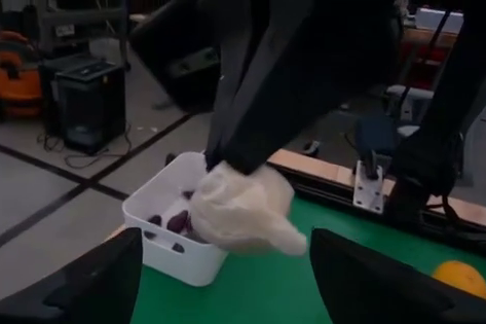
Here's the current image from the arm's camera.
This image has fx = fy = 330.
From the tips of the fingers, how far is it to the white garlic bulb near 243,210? 1.4 centimetres.
